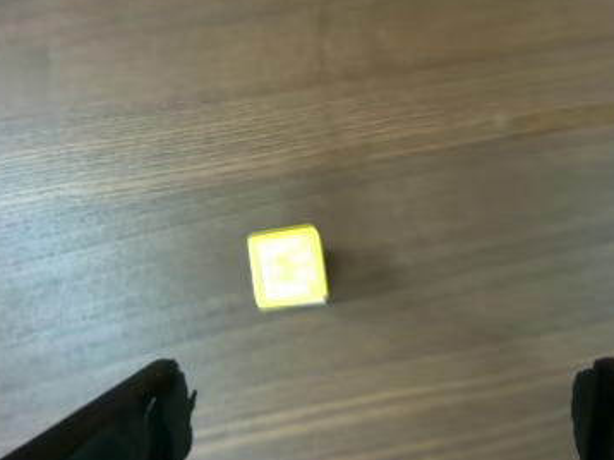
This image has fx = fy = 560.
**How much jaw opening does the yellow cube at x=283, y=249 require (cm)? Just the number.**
2.9

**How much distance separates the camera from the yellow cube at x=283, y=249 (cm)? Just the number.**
23.5

